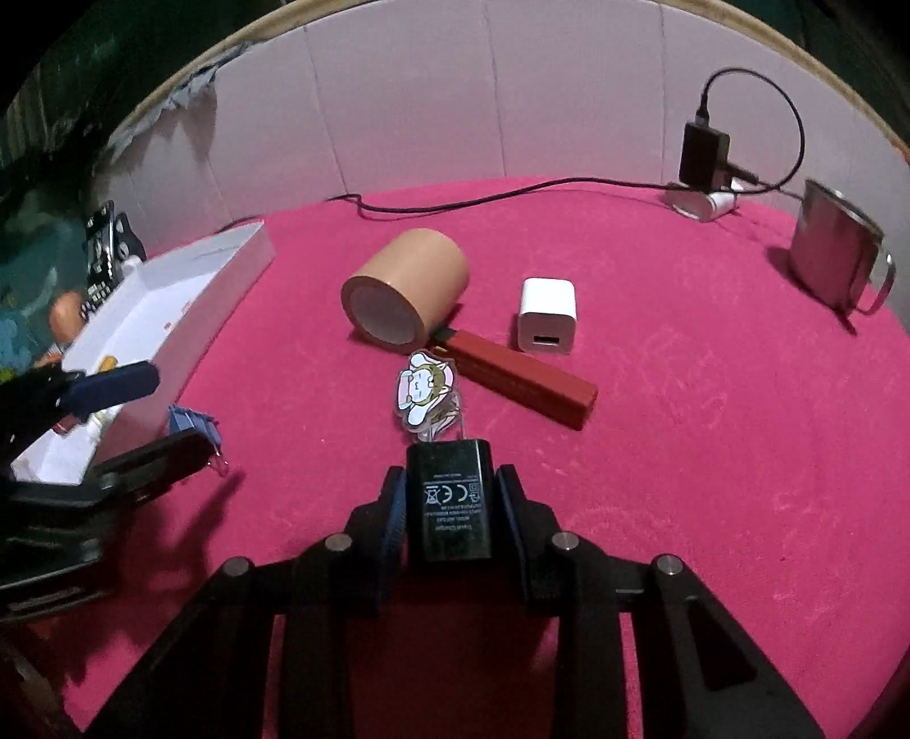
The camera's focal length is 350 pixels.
If someone said the red bar is farther from the camera than the black adapter @ [704, 157], would they be right or wrong? -> Wrong
If this photo were turned upside down, which would then appear higher in it: the black charger or the white plug adapter @ [547, 316]? -> The black charger
If the image were rotated 90 degrees counterclockwise, would the cartoon keychain be above or below the black adapter @ [704, 157]? -> Below
If the black charger were knocked directly away from the black adapter @ [704, 157], would it slide toward the right or left edge of the picture? -> Left
Reading the photo as a north-up map, which of the black adapter @ [704, 157] or the red bar would you reach first when walking in from its northern edge? -> The black adapter
If a second camera were placed far out along the first camera's view direction, facing back at it, which object would it see as closer, the black adapter @ [704, 157] or the red bar? -> The black adapter
